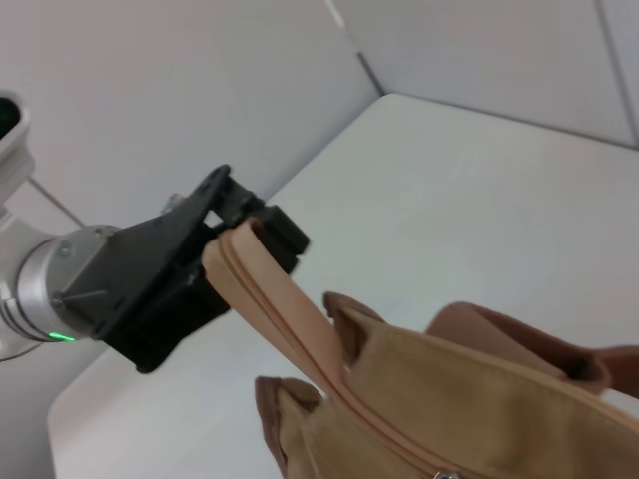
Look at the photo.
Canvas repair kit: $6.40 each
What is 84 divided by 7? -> It is 12.
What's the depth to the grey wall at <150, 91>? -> ~72.2cm
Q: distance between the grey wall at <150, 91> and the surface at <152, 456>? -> ~41.0cm
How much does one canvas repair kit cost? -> $6.40
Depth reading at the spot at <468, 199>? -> ~58.8cm
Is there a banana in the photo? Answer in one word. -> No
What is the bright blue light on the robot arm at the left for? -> The small light on the arm is green, not blue, and the photo doesn't show what it's for.
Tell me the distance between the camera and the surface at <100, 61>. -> ~68.6cm
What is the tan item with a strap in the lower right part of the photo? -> It looks like a tan fabric bag with a strap.
